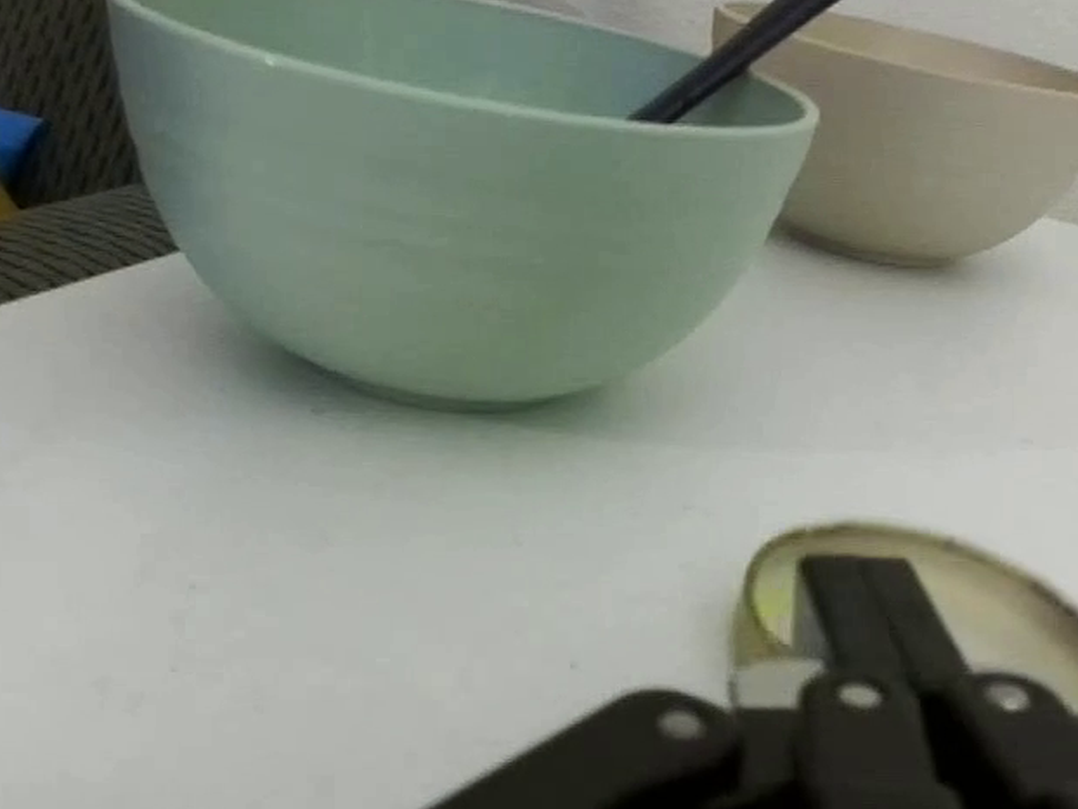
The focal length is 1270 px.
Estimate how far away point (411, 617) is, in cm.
20.3
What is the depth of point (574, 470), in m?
0.262
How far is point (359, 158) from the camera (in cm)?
21.2
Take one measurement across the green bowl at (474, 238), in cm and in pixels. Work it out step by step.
True size ≈ 12.1 cm
Opposite edges: (130, 132), (747, 262)
Size in pixels = √((747 - 130)² + (262 - 132)²) = 631 px
